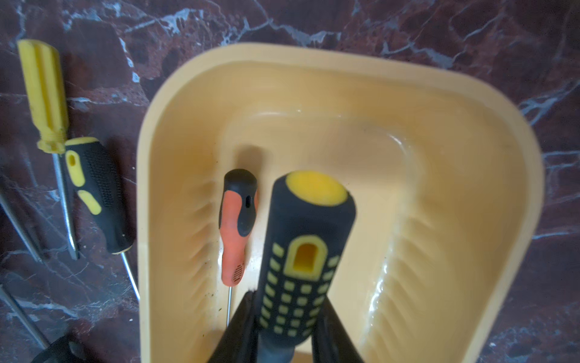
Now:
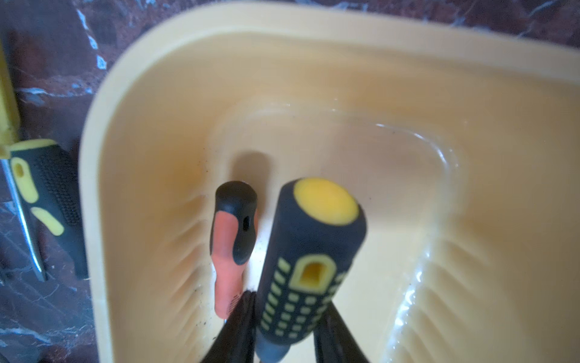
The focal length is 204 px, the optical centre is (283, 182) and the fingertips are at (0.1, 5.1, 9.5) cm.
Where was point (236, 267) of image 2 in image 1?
[240, 238]
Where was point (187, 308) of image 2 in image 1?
[197, 278]
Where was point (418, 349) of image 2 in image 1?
[392, 312]
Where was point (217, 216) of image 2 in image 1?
[225, 194]
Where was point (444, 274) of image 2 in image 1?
[412, 246]
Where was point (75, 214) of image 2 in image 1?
[110, 197]
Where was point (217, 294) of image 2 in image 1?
[224, 264]
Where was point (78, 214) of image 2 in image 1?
[112, 198]
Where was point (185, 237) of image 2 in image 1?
[199, 215]
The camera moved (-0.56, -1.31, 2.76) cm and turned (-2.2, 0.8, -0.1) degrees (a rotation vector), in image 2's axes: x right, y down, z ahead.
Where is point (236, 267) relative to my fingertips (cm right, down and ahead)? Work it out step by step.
Match in image 1: (240, 238)
Lens distortion: small
Without the rotation = (240, 238) rotated by (2.2, -0.8, 0.1) degrees = (237, 230)
Parallax in y = 230 - 267 = -37 px
Pixels from centre = 230 - 182 = 48 px
Depth = (focal length * move down - pixels from centre * move ahead) / parallax = (204 * (-1.31) - 48 * 2.76) / (-37) = (-267.24 - 132.48) / (-37) = -399.72 / (-37) = 10.8 cm
Right of the camera ~ -2.5 cm
Down from the camera ~ 4.2 cm
Offset = (right, down, depth) - fingertips = (-2.5, 4.2, 10.8) - (0.1, 5.1, 9.5) = (-2.6, -0.9, 1.3) cm
If I closed now, would that point be between the fingertips? no
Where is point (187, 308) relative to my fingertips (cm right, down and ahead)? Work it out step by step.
Match in image 1: (197, 278)
Lens distortion: small
Without the rotation = (197, 278) rotated by (2.2, -0.8, 0.1) degrees = (195, 269)
Parallax in y = 269 - 308 = -39 px
Pixels from centre = 269 - 182 = 87 px
Depth = (focal length * move down - pixels from centre * move ahead) / parallax = (204 * (-1.31) - 87 * 2.76) / (-39) = (-267.24 - 240.12) / (-39) = -507.36 / (-39) = 13.0 cm
Right of the camera ~ -6.1 cm
Down from the camera ~ 7.5 cm
Offset = (right, down, depth) - fingertips = (-6.1, 7.5, 13.0) - (0.1, 5.1, 9.5) = (-6.2, 2.4, 3.5) cm
If I closed now, would that point be between the fingertips? no
